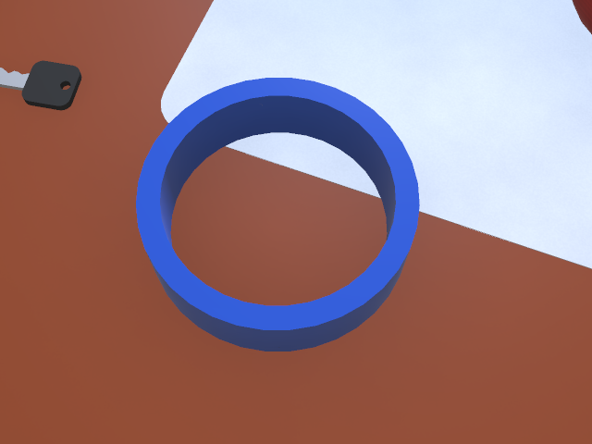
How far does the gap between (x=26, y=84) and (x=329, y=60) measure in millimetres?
117

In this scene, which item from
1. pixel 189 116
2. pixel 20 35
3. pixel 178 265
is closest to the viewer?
pixel 178 265

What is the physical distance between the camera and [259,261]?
0.256 meters

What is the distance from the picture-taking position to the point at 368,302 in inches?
8.92

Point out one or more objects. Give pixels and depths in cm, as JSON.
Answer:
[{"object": "key", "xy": [45, 84], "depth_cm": 28.3}]

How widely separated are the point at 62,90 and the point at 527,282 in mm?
184

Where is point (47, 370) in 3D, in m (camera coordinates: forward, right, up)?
(0.239, -0.080, -0.048)

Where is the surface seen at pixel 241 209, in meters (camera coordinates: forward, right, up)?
(0.264, -0.019, 0.004)

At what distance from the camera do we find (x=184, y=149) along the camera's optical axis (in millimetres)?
253

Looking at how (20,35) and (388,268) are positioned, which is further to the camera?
(20,35)

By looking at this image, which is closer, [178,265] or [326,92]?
[178,265]

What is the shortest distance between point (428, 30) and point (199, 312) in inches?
5.98

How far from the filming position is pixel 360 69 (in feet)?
0.951

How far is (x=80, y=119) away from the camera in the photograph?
28.0 cm

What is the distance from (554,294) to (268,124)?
4.59 inches

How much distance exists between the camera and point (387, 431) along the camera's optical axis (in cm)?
23.2

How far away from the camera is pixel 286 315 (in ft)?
0.729

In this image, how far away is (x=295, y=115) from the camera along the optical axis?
266mm
